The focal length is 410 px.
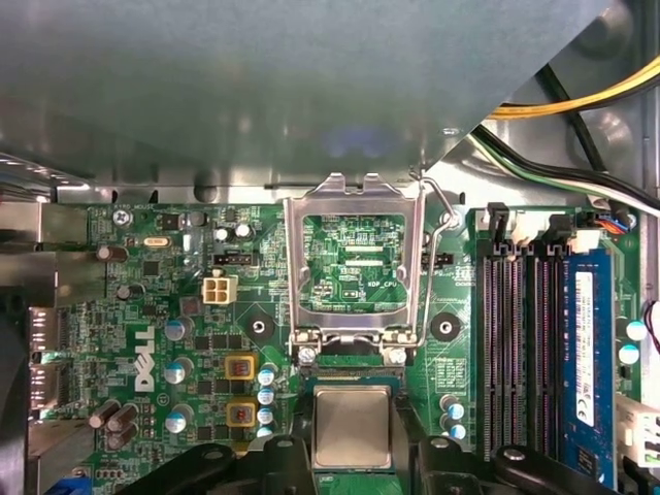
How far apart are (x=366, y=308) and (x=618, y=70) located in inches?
6.05

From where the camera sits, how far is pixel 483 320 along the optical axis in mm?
163

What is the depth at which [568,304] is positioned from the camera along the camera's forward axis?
0.154m

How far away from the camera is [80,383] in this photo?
0.164 meters

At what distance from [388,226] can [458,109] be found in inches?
3.31

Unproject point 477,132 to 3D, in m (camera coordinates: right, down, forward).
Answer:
(0.056, -0.046, 0.155)

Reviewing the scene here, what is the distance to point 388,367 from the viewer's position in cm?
16.2

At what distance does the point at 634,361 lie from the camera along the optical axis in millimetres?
157

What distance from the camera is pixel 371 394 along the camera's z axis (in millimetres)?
156

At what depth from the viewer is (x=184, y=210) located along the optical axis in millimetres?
165

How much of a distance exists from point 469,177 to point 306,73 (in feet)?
0.409

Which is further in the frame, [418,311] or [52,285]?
[418,311]

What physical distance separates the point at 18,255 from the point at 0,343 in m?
0.040

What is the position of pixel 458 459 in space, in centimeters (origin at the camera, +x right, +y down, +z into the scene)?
(3.2, 5.2, 10.3)

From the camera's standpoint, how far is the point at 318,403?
0.157m

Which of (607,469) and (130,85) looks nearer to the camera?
(130,85)

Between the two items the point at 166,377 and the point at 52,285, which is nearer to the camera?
the point at 52,285

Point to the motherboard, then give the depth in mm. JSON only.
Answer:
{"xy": [156, 310], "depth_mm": 165}
